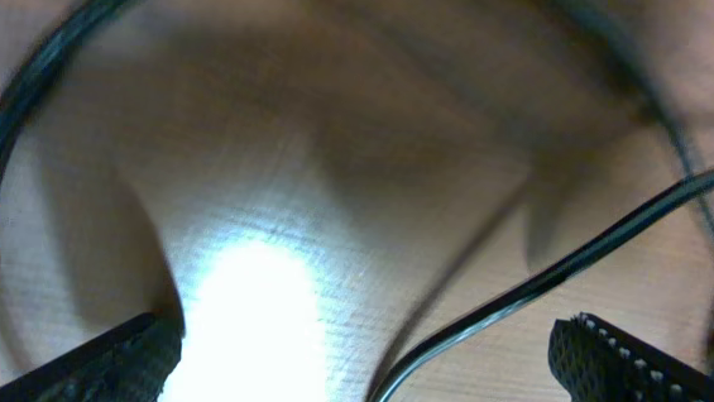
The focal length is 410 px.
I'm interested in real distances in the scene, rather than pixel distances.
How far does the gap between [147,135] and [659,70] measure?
11.9 centimetres

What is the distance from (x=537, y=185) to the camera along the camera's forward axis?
0.338 feet

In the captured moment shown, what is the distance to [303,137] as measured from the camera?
0.291ft

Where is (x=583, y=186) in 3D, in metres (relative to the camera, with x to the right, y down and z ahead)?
(0.060, -0.004, 0.106)

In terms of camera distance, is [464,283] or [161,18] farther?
[464,283]

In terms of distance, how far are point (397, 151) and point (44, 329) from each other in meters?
0.090

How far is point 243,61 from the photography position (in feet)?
0.266

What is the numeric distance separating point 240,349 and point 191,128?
57mm

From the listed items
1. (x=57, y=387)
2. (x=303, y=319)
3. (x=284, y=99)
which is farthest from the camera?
(x=303, y=319)

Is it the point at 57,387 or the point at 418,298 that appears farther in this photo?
the point at 418,298

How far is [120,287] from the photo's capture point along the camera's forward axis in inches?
3.70

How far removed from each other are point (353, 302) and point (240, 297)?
0.091 feet

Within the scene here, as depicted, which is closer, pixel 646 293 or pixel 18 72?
pixel 18 72

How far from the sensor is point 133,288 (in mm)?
95

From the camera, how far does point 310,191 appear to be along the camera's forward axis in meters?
0.094

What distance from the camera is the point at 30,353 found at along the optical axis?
0.315ft

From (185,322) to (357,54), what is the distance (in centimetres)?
7.4

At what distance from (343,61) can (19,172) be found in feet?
0.222

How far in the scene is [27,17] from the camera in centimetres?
7.3

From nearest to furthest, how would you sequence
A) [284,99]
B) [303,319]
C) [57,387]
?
[57,387] < [284,99] < [303,319]

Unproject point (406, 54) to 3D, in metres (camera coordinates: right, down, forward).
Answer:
(0.010, -0.031, 0.086)

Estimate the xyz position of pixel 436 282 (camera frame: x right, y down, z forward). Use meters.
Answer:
(0.021, 0.022, 0.109)

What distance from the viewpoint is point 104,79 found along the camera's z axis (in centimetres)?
7.8
